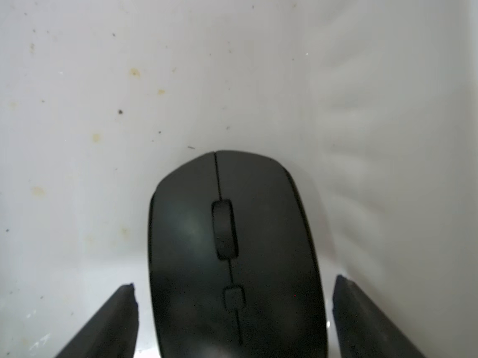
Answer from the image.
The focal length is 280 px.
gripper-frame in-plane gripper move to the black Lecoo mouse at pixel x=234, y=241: 0.000 meters to the left; 0.017 meters up
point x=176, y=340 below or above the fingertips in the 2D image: below
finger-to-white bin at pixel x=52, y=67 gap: 0.107 meters
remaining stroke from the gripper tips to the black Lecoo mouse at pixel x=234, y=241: 0.008 meters
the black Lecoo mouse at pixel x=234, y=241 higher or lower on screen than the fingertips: higher
